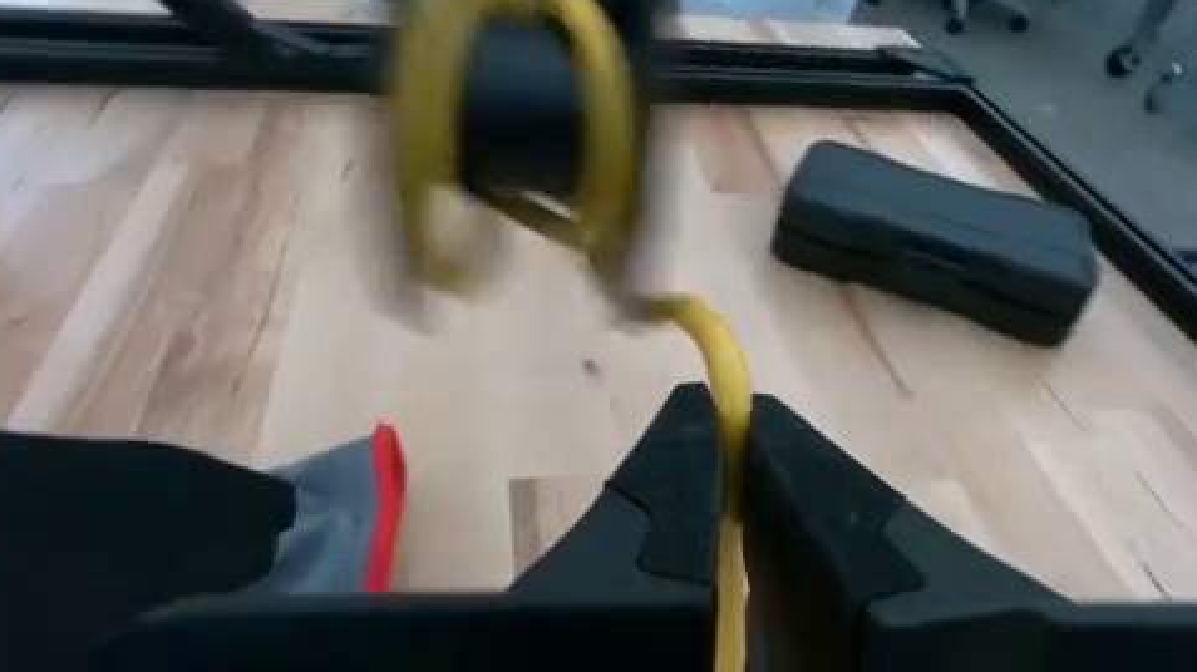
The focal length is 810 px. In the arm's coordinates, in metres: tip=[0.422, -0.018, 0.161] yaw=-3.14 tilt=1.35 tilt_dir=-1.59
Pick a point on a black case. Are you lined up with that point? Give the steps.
Black case: at (937, 241)
Where the gripper would land if it went straight down: below the image
Gap right in the image ≈ 0.137 m
Gap up in the image ≈ 0.262 m
Image right, in the arm's axes = (cos(yaw), sin(yaw)) = (cos(-3.14), sin(-3.14)) = (-1.000, -0.002)
Image up, in the arm's axes = (-sin(yaw), cos(yaw)) = (0.002, -1.000)
Move = gap right × image right + gap up × image up = 0.137 × (-1.000, -0.002) + 0.262 × (0.002, -1.000) = (-0.136, -0.262) m
Target = tip + move = (0.422, -0.018) + (-0.136, -0.262) = (0.286, -0.280) m
Length of the move = √((-0.136)² + (-0.262)²) = 0.295 m
Lined up (within 0.02 m)? 0.295 ≥ 0.02, so no
